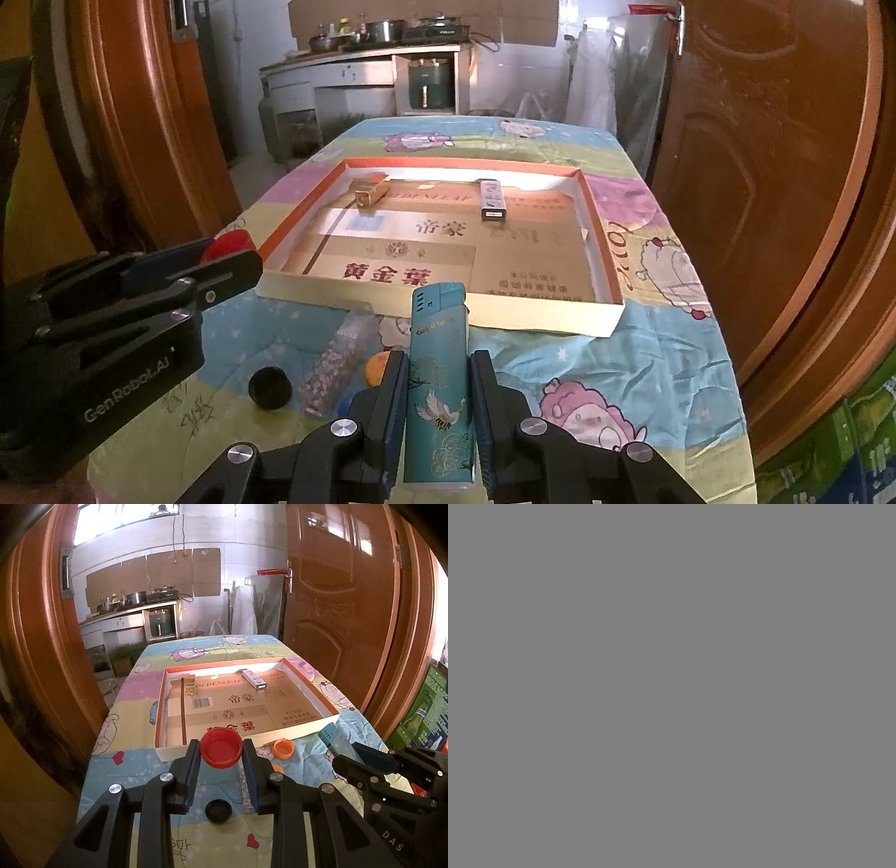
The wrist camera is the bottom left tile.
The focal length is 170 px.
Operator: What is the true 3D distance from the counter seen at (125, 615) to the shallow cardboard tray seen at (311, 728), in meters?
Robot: Around 1.792 m, point to point.
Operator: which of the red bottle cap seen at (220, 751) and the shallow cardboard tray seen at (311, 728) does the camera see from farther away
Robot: The farther one is the shallow cardboard tray.
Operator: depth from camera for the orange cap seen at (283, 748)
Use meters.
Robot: Around 0.231 m.
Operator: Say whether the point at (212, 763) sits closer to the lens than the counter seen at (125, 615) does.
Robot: Yes.
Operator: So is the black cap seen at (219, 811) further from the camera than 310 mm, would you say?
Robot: No.
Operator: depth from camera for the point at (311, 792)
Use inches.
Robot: It's 2.5 in away.
